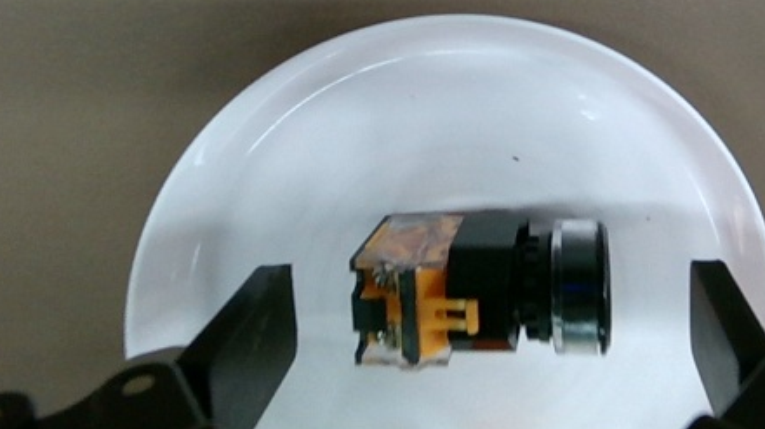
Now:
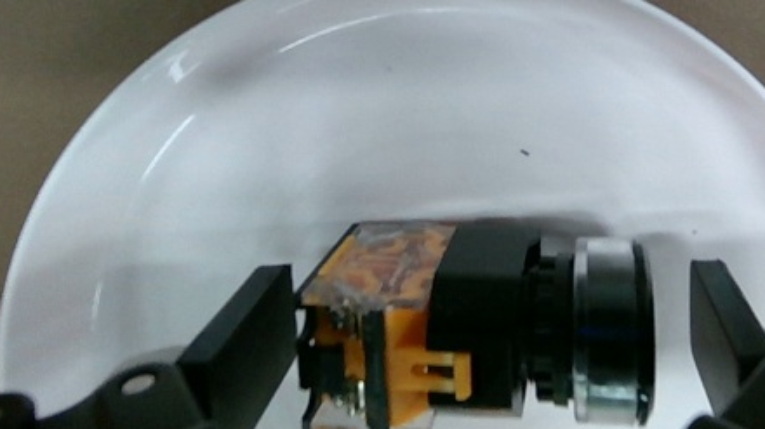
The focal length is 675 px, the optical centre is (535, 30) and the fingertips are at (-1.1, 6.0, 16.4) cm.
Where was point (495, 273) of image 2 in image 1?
[494, 245]
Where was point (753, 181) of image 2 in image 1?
[690, 177]
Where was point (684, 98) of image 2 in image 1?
[635, 115]
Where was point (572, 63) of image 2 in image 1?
[552, 91]
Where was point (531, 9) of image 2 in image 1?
[518, 51]
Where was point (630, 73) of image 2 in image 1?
[594, 98]
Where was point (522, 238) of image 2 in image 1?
[514, 222]
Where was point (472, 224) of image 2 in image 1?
[476, 214]
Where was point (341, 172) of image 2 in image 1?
[378, 175]
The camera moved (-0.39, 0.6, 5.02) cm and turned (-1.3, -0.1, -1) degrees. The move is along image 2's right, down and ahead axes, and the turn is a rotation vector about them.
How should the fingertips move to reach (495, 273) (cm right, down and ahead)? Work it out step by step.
Same point in image 1: (494, 245)
Lens distortion: small
Corrected for the turn = (494, 245) rotated by (1.3, 0.1, 1) degrees = (492, 227)
Shift in y = 227 − 273 = -46 px
Pixels from centre = 227 − 30 = 197 px
Depth = (focal length × move down − pixels from centre × move ahead) / shift = (675 × 0.6 − 197 × 5.02) / (-46) = (405 − 988.94) / (-46) = -583.94 / (-46) = 12.7 cm
Right of the camera = (x − centre x) × depth / focal length = (495 − 535) × 12.7 / 675 = -0.8 cm
Down from the camera = (y − centre y) × depth / focal length = (273 − 30) × 12.7 / 675 = 4.6 cm
From the fingertips = (right, down, depth) − fingertips = (-0.8, 4.6, 12.7) − (-1.1, 6.0, 16.4) = (0.3, -1.4, -3.7) cm
Would closing now pinch that exact spot? maybe
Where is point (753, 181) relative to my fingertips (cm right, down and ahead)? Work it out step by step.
Same point in image 1: (690, 177)
Lens distortion: small
Corrected for the turn = (690, 177) rotated by (1.3, 0.1, 1) degrees = (688, 164)
Shift in x = 688 − 753 = -65 px
Pixels from centre = 688 − 535 = 153 px
Depth = (focal length × move right − pixels from centre × move ahead) / shift = (675 × (-0.39) − 153 × 5.02) / (-65) = (-263.25 − 768.06) / (-65) = -1031.31 / (-65) = 15.9 cm
Right of the camera = (x − centre x) × depth / focal length = (753 − 535) × 15.9 / 675 = 5.1 cm
Down from the camera = (y − centre y) × depth / focal length = (181 − 30) × 15.9 / 675 = 3.6 cm
From the fingertips = (right, down, depth) − fingertips = (5.1, 3.6, 15.9) − (-1.1, 6.0, 16.4) = (6.2, -2.4, -0.5) cm
Would closing now pinch that exact spot? no
